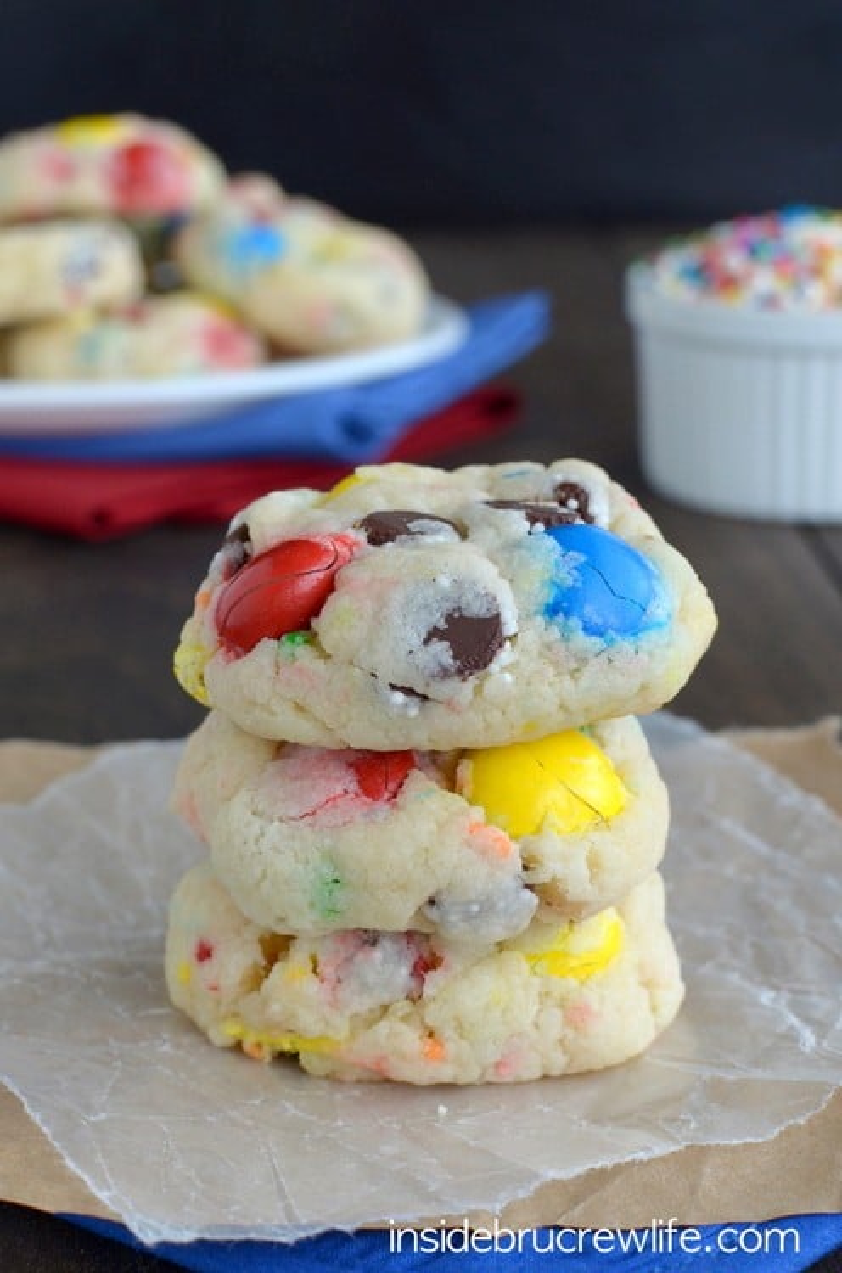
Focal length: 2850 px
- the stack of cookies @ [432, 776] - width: 5.1cm.
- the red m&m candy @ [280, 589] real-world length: 1.7cm.
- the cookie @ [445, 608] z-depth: 28.8cm.
